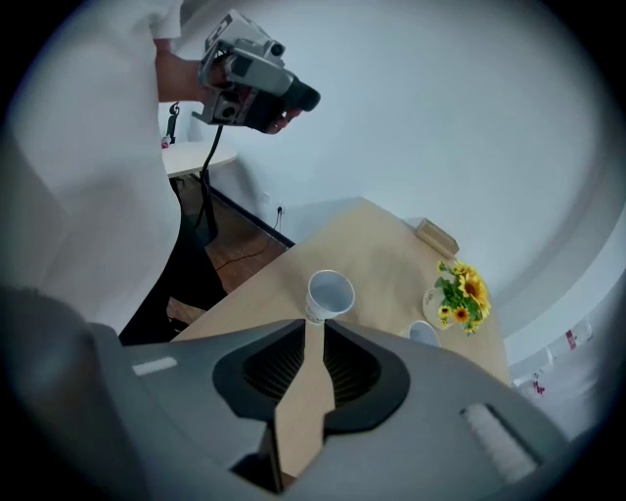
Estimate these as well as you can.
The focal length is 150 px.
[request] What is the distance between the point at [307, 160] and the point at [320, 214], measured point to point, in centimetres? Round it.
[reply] Approximately 39 cm.
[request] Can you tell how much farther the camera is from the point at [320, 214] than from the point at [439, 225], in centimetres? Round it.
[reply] By about 41 cm.
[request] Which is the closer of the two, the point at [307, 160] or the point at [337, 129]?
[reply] That's the point at [337, 129].
